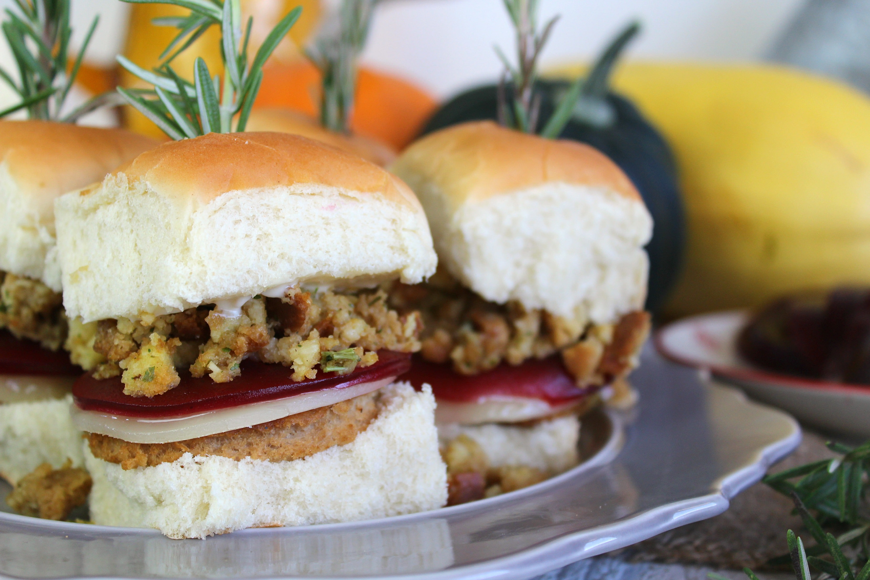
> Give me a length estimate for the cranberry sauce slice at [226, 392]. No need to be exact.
approx. 6 cm
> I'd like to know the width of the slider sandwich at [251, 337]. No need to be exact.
approx. 7 cm
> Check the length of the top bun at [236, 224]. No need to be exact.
approx. 6 cm
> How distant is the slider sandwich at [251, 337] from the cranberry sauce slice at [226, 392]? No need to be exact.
approx. 1 cm
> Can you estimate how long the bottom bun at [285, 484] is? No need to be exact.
approx. 6 cm
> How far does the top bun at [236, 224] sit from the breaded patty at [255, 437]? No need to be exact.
approx. 4 cm
